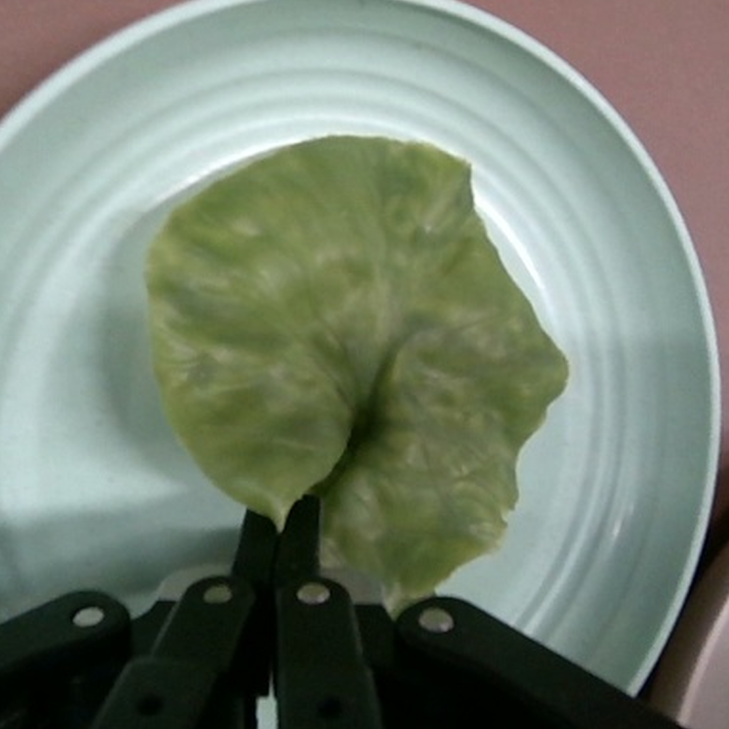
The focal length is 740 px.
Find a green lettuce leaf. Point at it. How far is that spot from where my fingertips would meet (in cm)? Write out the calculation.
Where the fingertips would meet: at (283, 560), depth ≈ 16.4 cm
Green lettuce leaf: at (355, 357), depth ≈ 15.6 cm
Ahead = object depth - fingertip depth = 15.6 - 16.4 = -0.8 cm
Right of the fingertips ≈ 1.6 cm
Down from the fingertips ≈ -4.6 cm
Straight-line distance = sqrt(ahead^2 + right^2 + down^2) = sqrt((-0.8)^2 + 1.6^2 + (-4.6)^2) = 4.9 cm
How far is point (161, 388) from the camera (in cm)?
14.7
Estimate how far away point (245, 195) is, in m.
0.153
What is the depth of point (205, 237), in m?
0.150
